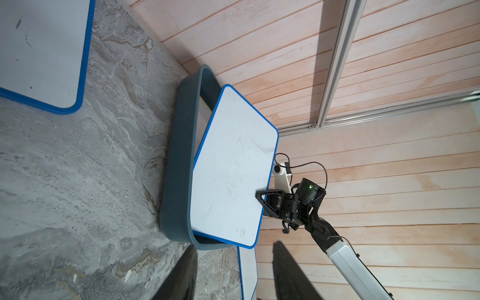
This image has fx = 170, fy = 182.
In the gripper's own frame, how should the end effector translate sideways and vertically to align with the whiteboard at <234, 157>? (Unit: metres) left: 0.003 and down: 0.084
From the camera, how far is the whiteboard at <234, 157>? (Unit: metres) 0.362
